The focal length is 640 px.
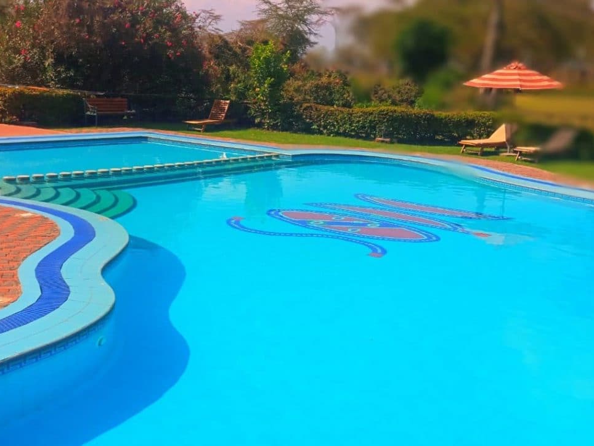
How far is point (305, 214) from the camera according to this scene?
34.3 feet

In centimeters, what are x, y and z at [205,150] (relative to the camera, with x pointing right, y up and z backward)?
(-240, 191, -1669)

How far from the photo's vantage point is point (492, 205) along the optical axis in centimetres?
1155

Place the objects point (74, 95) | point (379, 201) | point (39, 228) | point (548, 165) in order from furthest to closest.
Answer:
point (74, 95) → point (379, 201) → point (39, 228) → point (548, 165)

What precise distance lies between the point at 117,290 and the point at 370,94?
577 centimetres

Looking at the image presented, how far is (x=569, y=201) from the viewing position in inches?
447

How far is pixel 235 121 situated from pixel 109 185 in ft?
31.5

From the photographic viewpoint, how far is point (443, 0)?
0.69m

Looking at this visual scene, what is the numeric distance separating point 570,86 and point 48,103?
1892 centimetres

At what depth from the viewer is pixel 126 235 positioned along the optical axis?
281 inches

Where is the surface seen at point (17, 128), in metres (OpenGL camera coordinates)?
(-7.45, 2.53, -16.92)

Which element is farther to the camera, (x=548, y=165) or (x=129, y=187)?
(x=129, y=187)

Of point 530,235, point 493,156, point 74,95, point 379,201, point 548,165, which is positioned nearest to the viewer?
point 548,165

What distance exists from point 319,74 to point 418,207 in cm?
1022

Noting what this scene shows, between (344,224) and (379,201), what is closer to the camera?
(344,224)

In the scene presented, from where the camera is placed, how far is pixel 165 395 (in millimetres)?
4522

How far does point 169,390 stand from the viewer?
181 inches

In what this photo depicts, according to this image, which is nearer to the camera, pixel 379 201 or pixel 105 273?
pixel 105 273

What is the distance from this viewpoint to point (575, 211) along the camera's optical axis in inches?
428

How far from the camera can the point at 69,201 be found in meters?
10.1

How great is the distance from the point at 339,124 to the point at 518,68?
18084mm

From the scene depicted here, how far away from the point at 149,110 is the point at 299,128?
514 centimetres

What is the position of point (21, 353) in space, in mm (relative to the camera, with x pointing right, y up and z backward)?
(-1630, -770, -3762)
